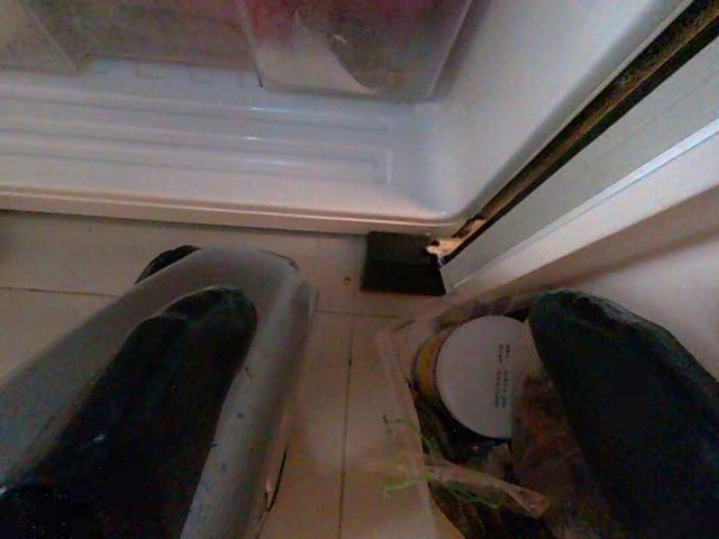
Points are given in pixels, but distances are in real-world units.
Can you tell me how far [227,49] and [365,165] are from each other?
15.9 cm

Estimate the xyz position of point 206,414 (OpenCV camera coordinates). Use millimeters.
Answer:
(-26, 26, 78)

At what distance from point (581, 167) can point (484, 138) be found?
14.9 centimetres

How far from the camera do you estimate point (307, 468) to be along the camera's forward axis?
452 millimetres

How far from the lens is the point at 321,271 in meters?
0.47

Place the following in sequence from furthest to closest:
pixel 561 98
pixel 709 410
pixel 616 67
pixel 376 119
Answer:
pixel 376 119 → pixel 561 98 → pixel 616 67 → pixel 709 410

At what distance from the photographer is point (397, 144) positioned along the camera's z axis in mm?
411

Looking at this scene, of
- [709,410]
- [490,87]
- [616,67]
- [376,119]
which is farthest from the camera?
[376,119]

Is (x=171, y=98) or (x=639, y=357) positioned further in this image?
(x=171, y=98)

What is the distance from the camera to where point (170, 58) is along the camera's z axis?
15.89 inches

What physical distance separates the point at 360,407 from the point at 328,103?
29.3cm

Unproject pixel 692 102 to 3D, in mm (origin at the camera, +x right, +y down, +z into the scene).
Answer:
(96, -46, 130)

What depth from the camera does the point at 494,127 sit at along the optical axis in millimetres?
326

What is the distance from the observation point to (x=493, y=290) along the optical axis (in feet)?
0.96

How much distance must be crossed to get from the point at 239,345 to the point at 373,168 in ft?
1.18

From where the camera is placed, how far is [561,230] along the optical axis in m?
0.19

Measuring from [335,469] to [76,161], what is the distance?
0.39 metres

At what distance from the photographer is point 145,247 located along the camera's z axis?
1.516 ft

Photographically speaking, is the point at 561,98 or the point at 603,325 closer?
the point at 603,325

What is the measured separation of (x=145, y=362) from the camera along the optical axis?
0.219 feet

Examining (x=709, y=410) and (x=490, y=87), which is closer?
(x=709, y=410)

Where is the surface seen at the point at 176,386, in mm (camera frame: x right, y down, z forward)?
(-27, 19, 68)

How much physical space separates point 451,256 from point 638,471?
35.6 centimetres
